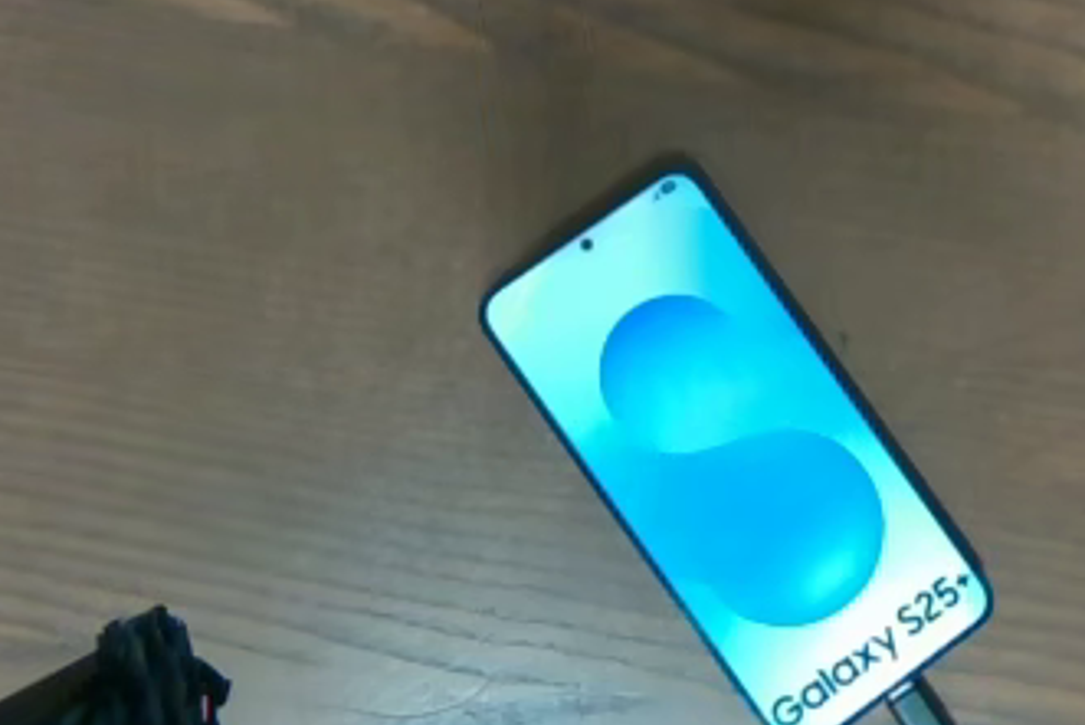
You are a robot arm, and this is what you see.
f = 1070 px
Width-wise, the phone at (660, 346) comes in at 7.5 cm.
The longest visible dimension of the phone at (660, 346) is 16.1 cm.
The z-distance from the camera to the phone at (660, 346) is 30.0 cm.
